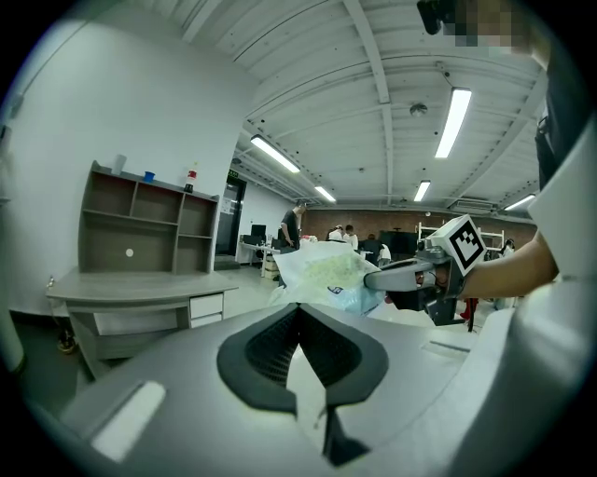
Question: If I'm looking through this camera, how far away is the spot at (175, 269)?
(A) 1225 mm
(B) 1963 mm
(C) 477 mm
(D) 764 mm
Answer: (D)

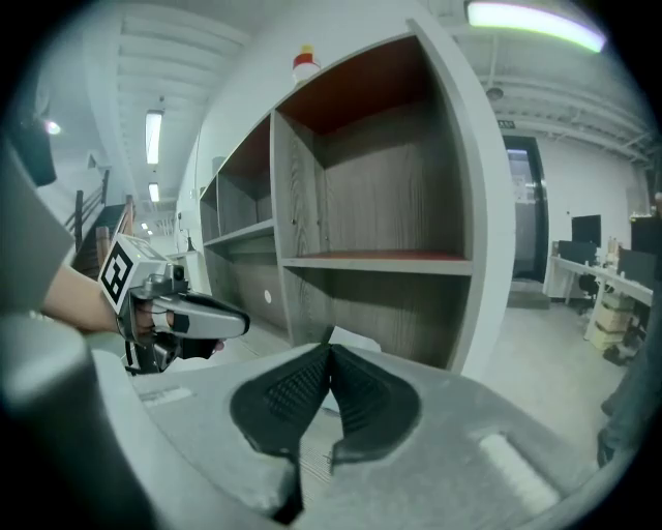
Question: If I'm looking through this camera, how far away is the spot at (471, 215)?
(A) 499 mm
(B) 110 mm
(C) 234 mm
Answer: (B)

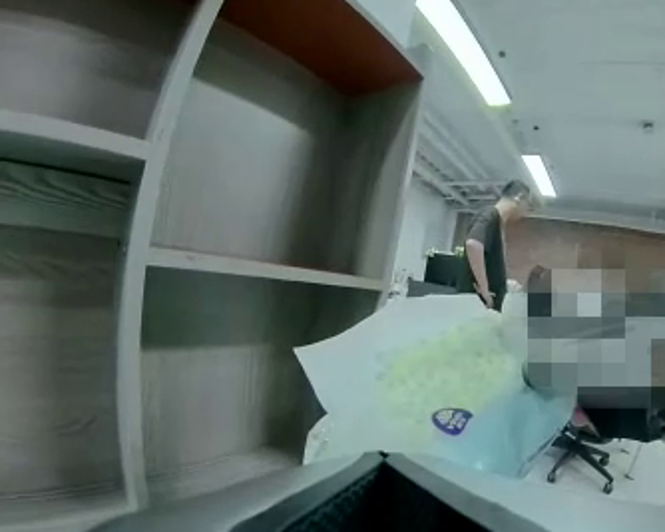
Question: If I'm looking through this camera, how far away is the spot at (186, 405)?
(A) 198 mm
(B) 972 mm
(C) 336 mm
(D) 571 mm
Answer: (C)

